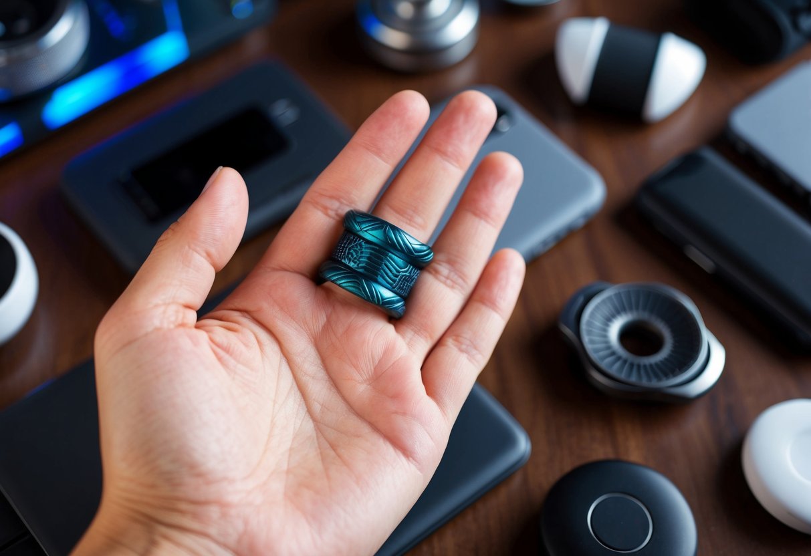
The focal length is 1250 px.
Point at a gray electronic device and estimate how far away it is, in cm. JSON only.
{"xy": [195, 148], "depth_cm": 49.9}
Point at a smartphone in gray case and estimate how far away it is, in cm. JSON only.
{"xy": [543, 179], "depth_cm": 48.7}
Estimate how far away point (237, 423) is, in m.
0.397
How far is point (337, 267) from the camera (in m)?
0.423
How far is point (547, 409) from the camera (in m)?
0.447
